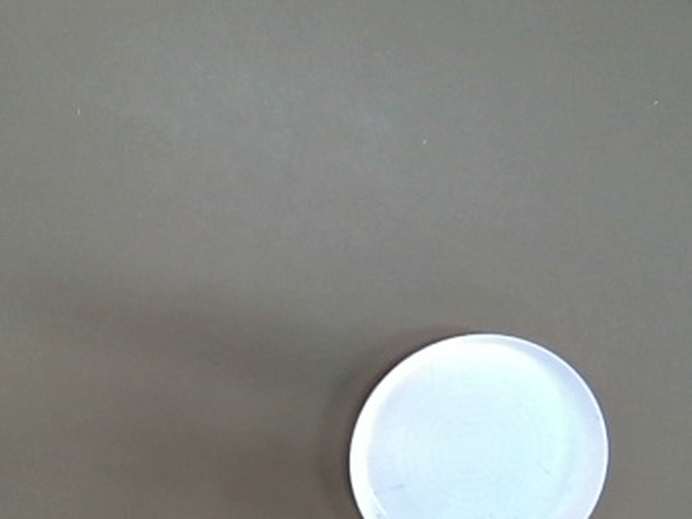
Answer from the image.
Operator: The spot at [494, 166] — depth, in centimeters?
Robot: The depth is 55.0 cm.
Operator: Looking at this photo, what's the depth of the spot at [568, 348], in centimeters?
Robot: It's roughly 56.3 cm from the lens.
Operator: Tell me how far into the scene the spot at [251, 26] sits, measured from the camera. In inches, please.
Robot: Close to 20.8 in.
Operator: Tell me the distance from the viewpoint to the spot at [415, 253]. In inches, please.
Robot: It's about 21.6 in away.
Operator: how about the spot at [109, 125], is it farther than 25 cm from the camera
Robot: yes
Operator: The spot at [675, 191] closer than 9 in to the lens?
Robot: no
